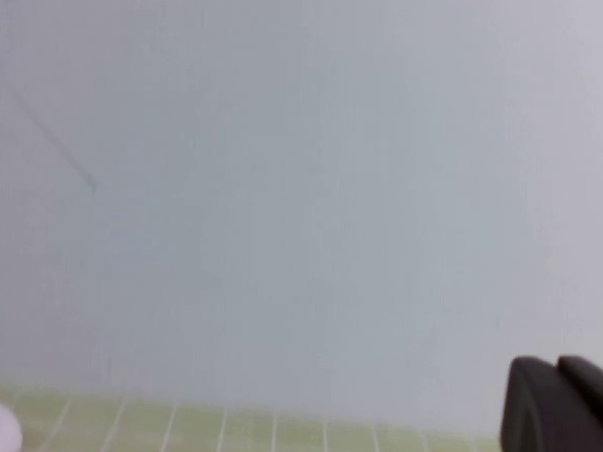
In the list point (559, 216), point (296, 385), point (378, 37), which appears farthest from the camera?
point (296, 385)

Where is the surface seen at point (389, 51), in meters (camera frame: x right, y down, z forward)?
(0.075, -0.149, 0.535)

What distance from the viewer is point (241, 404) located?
2.046ft

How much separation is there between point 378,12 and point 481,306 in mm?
289

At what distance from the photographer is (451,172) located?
564mm

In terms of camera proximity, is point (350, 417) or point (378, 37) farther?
point (350, 417)

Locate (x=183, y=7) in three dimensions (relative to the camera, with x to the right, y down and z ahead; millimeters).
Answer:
(-98, -183, 527)

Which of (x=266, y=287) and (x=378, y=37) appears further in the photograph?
(x=266, y=287)

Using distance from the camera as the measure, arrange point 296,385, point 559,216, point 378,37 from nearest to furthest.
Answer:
1. point 378,37
2. point 559,216
3. point 296,385

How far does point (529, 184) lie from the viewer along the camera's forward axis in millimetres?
568

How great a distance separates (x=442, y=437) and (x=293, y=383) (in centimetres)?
15.7

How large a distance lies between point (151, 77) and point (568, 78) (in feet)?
1.18

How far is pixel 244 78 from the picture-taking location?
54.1 cm

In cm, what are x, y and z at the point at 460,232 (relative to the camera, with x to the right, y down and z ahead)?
(14.8, 0.6, 58.0)

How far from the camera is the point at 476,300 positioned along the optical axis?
0.60 meters

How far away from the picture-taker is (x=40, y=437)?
21.10 inches

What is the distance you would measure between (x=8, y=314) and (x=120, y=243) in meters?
0.13

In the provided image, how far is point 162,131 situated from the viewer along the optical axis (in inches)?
21.78

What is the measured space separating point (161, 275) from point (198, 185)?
0.314 ft

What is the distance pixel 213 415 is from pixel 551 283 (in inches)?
13.72

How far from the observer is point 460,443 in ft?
2.01

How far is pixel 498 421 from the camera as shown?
630 mm

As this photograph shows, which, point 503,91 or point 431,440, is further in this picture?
point 431,440
